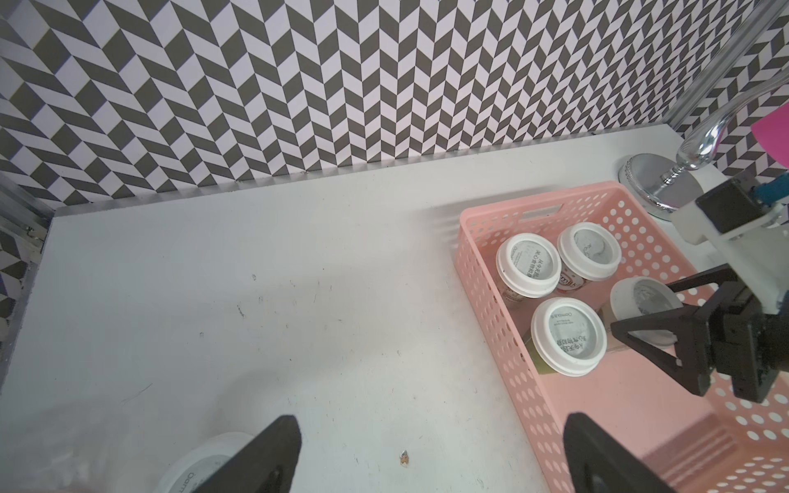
<question>Someone wants to drag the yogurt cup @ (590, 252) to the pink basket @ (713, 442). Do they drag it right or left in the picture?</question>
<answer>right</answer>
<question>After the gripper moves 6 cm in its pointing direction, are the fingertips beyond the point level with the pink basket @ (713, 442)?</question>
<answer>no</answer>
<question>Using the pink basket @ (713, 442) as the origin, is the yogurt cup up or down along the image's vertical axis?</question>
<answer>up</answer>
